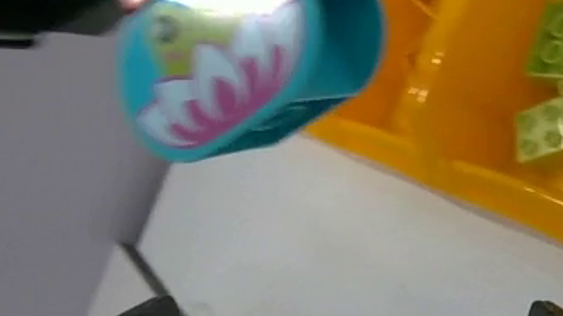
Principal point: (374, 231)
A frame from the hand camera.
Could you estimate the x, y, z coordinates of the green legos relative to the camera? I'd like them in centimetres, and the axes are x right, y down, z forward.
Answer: (10.7, -11.1, 38.8)
